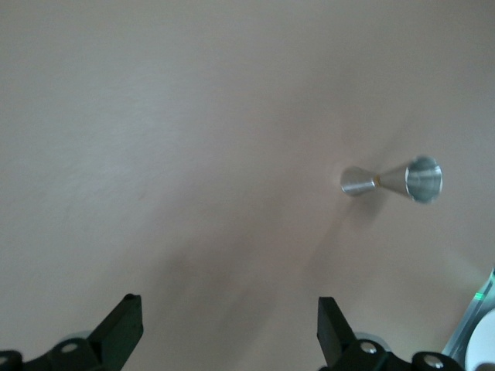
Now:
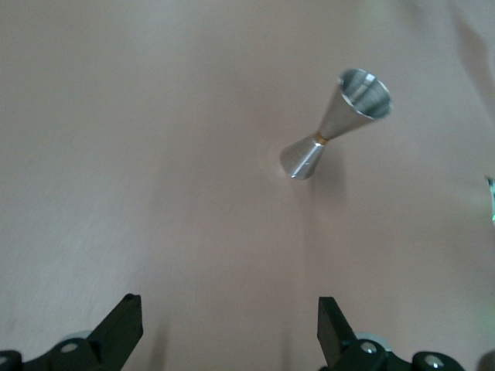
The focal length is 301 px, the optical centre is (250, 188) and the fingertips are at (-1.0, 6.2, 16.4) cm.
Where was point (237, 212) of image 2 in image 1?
[291, 196]
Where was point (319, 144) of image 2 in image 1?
[373, 184]
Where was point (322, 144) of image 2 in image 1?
[375, 185]
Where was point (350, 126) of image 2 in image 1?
[399, 191]
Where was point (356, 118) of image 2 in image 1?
[406, 191]
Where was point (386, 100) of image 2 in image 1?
[435, 192]
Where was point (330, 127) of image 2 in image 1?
[388, 179]
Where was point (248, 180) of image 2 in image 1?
[311, 177]
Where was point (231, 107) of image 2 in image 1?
[330, 114]
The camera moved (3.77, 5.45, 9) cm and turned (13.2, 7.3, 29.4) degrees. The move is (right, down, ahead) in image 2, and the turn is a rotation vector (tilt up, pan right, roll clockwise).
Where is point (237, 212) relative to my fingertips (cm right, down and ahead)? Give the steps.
Match in image 1: (291, 196)
Lens distortion: small
Without the rotation = (291, 196) rotated by (-13.2, -7.3, -29.4) degrees = (271, 252)
Shift in y = 252 - 212 = 40 px
Pixels from centre = 252 - 188 = 64 px
Depth = (focal length · move down - pixels from centre · move ahead) / shift = (301 · 5.45 - 64 · 9) / 40 = (1640.45 - 576) / 40 = 1064.45 / 40 = 26.6 cm
Right of the camera = (x - centre x) · depth / focal length = (237 - 250) · 26.6 / 301 = -1.1 cm
Down from the camera = (y - centre y) · depth / focal length = (212 - 188) · 26.6 / 301 = 2.1 cm
From the fingertips = (right, down, depth) - fingertips = (-1.1, 2.1, 26.6) - (-1.0, 6.2, 16.4) = (-0.1, -4.1, 10.2) cm
Is that point where the fingertips would close? no
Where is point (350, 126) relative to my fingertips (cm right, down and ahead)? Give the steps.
Match in image 1: (399, 191)
Lens distortion: small
Without the rotation = (399, 191) rotated by (-13.2, -7.3, -29.4) degrees = (356, 195)
Shift in y = 195 - 126 = 69 px
Pixels from centre = 195 - 188 = 7 px
Depth = (focal length · move down - pixels from centre · move ahead) / shift = (301 · 5.45 - 7 · 9) / 69 = (1640.45 - 63) / 69 = 1577.45 / 69 = 22.9 cm
Right of the camera = (x - centre x) · depth / focal length = (350 - 250) · 22.9 / 301 = 7.6 cm
Down from the camera = (y - centre y) · depth / focal length = (126 - 188) · 22.9 / 301 = -4.7 cm
From the fingertips = (right, down, depth) - fingertips = (7.6, -4.7, 22.9) - (-1.0, 6.2, 16.4) = (8.6, -10.9, 6.5) cm
Is that point where the fingertips would close? no
